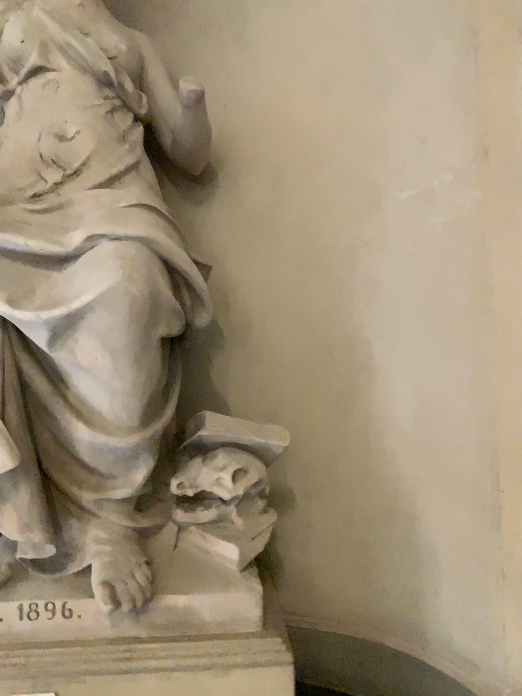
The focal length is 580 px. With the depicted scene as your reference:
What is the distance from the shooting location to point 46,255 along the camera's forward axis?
6.00 feet

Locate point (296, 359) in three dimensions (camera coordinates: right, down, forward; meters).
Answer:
(0.17, 0.06, 2.80)

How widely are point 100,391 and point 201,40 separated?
219cm

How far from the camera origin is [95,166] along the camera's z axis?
7.46ft

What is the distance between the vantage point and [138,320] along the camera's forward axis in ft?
5.79

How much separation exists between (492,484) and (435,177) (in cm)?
121

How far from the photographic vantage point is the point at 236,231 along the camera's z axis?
2961mm

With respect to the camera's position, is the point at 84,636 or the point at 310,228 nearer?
the point at 84,636

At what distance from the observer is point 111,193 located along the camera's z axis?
2.14 metres

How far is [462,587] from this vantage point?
7.05 feet

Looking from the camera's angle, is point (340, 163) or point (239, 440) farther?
point (340, 163)

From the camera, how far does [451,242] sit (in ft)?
7.36

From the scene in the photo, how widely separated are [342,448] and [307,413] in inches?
9.4

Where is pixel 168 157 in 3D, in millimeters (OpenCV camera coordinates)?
(-473, -952, 2926)

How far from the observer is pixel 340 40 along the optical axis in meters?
2.79

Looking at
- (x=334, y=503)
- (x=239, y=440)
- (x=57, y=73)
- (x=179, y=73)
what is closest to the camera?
(x=239, y=440)

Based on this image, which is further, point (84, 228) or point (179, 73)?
point (179, 73)

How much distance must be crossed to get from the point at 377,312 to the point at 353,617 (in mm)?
1350

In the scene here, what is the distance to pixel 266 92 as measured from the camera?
9.73 ft

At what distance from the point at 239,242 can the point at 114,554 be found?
1.64 meters

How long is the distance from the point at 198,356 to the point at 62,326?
1.29m

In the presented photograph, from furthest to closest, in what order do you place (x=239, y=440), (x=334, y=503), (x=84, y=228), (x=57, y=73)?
(x=334, y=503), (x=57, y=73), (x=239, y=440), (x=84, y=228)

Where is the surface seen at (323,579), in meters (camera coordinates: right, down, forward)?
(0.28, 1.07, 2.65)
